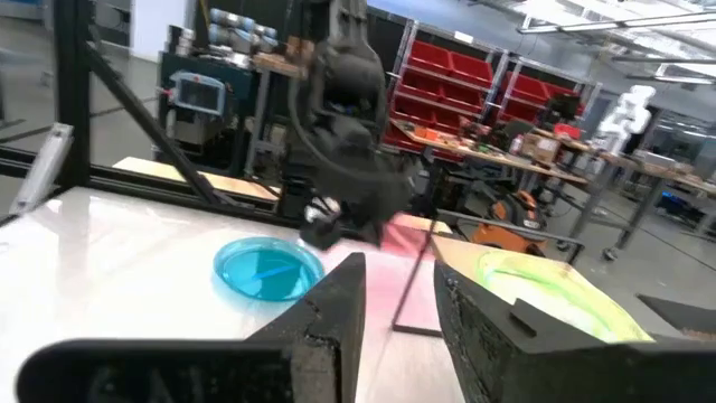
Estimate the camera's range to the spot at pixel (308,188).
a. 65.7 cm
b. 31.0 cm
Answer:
a
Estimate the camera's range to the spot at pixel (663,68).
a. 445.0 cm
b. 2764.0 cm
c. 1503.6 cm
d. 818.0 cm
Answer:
a
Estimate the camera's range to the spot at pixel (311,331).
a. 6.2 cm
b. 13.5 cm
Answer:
a
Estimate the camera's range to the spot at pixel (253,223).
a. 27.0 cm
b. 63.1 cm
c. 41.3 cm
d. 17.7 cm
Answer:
b
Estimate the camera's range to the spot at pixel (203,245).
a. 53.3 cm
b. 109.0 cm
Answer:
a
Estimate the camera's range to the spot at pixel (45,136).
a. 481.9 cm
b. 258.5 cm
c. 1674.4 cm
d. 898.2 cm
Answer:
b
